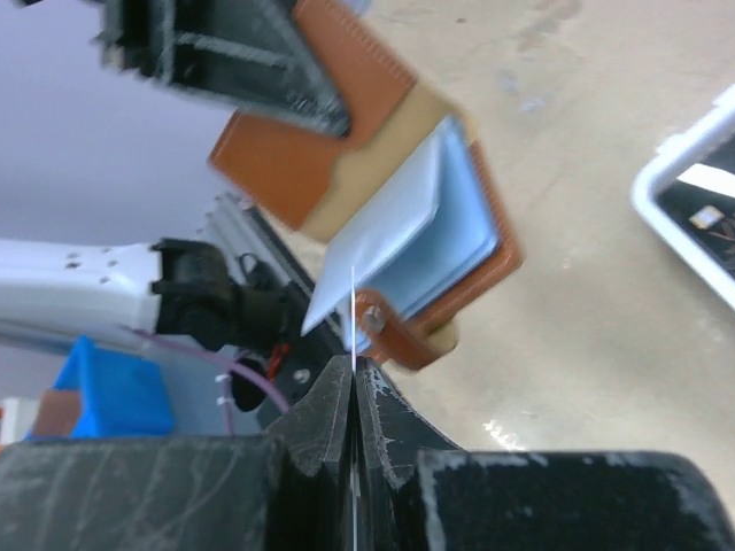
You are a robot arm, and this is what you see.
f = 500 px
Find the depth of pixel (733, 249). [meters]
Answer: 0.245m from the camera.
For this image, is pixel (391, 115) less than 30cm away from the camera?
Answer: yes
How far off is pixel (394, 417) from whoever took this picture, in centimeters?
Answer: Roughly 9.2cm.
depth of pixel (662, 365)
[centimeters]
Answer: Maybe 28.4cm.
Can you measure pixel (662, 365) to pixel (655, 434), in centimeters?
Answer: Best guess: 3.9cm.
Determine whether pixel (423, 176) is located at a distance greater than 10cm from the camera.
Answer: yes
